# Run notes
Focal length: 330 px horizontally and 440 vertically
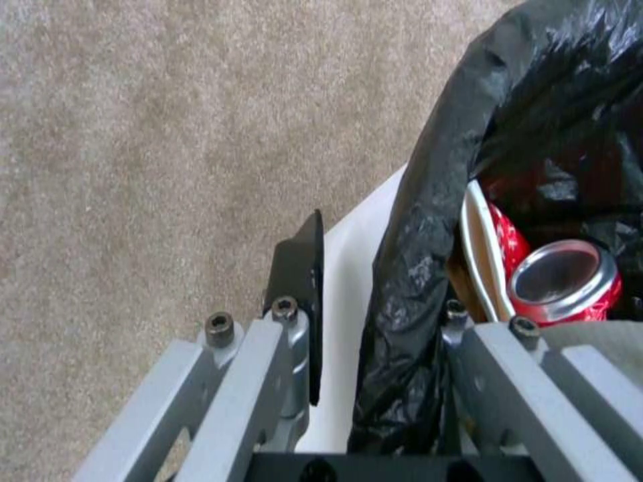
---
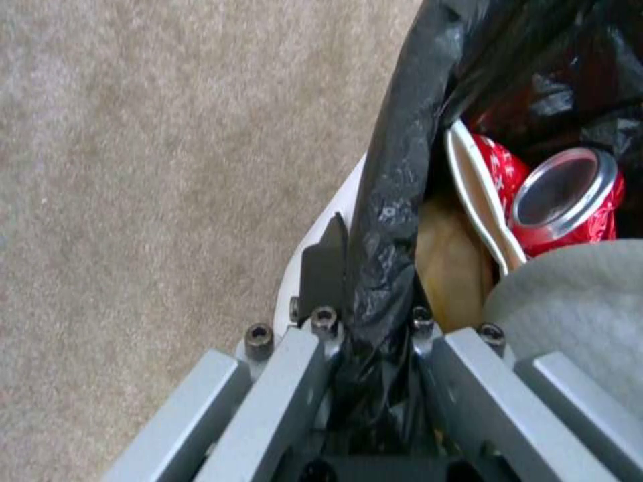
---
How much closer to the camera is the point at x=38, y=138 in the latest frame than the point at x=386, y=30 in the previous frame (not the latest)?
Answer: 140 mm
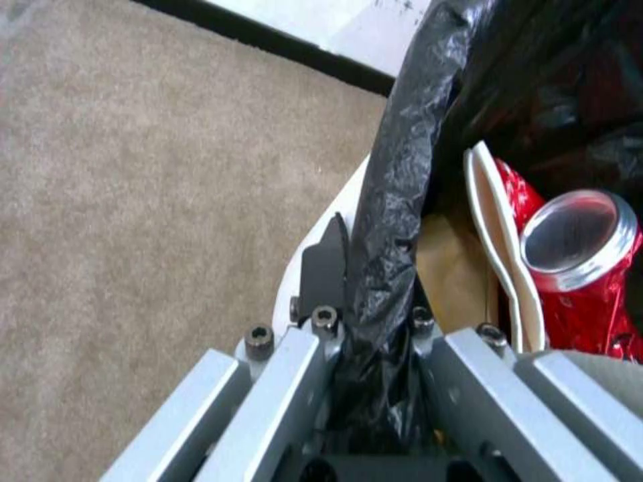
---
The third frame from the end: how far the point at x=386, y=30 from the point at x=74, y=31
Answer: 324 mm
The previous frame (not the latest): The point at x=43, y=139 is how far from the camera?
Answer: 264 mm
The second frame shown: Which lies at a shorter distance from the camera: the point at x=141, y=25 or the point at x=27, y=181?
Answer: the point at x=27, y=181
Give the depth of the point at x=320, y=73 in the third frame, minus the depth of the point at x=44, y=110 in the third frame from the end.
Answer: 635 mm
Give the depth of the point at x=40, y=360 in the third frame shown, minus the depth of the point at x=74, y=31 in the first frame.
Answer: 137 mm
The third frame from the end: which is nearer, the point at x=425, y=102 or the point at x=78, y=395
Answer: the point at x=78, y=395
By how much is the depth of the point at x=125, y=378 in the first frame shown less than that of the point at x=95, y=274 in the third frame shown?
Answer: 210 mm
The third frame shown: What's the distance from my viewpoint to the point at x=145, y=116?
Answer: 633 mm
